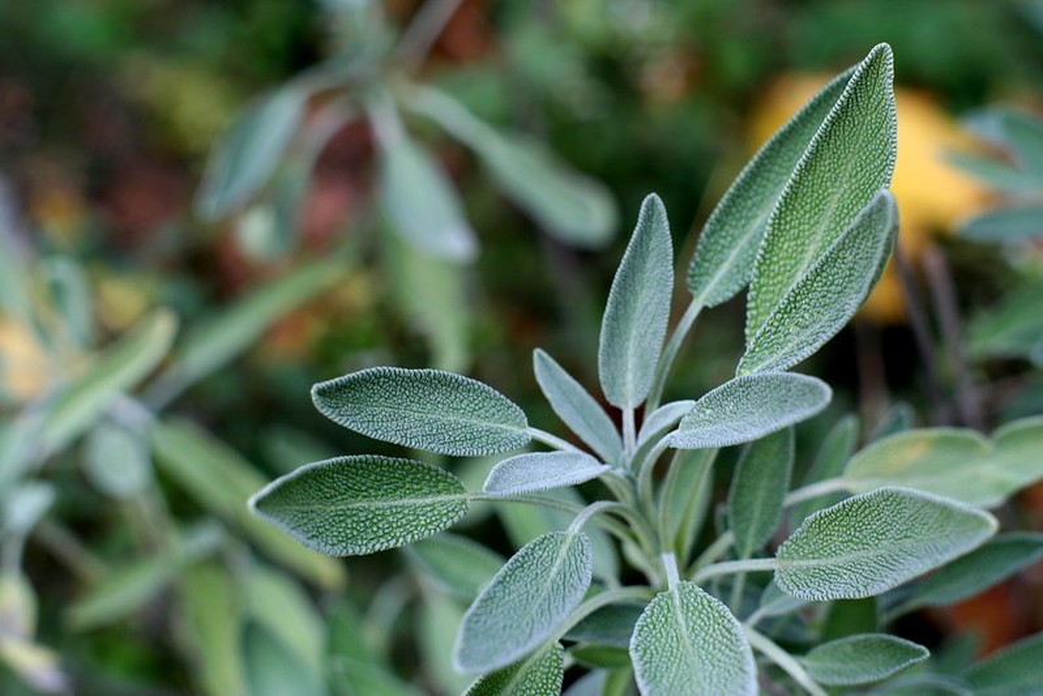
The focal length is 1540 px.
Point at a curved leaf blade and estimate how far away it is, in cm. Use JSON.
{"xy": [362, 504], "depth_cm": 30.1}
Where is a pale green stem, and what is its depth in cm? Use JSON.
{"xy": [671, 354], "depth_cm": 32.6}
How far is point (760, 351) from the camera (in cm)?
29.5
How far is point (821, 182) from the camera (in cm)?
29.8
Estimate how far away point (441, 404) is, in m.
0.304
